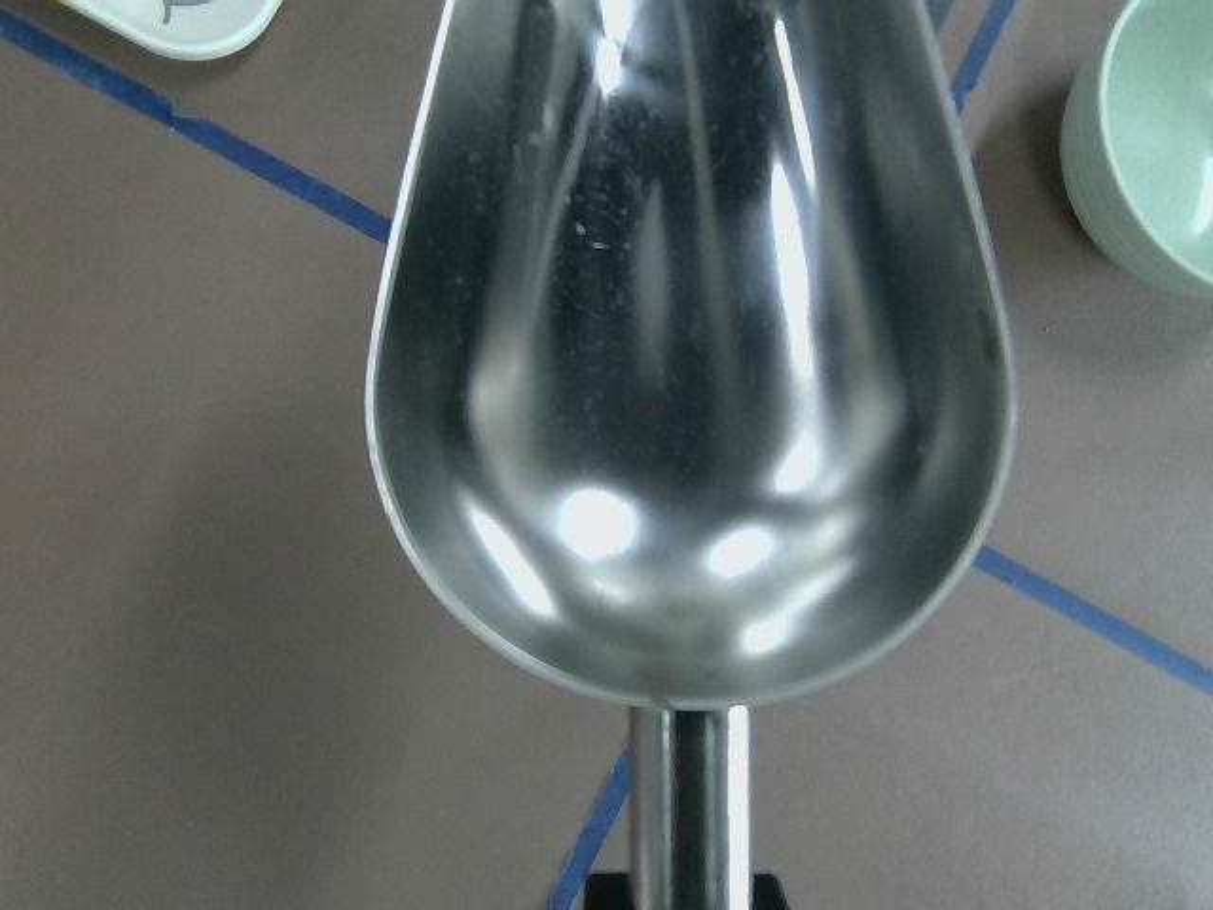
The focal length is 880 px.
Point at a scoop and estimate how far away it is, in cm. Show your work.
Position in the image: (688, 374)
Opposite edges: (372, 455), (1007, 455)
Span in pixels = 1007 − 372 = 635 px
True span ≈ 10.3 cm
Depth = focal length × true span ÷ span in pixels = 880 × 10.3 ÷ 635 = 14.3 cm
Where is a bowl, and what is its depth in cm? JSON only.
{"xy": [1140, 109], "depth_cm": 37.7}
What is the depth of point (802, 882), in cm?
34.5
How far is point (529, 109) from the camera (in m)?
0.16
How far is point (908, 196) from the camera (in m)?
0.16
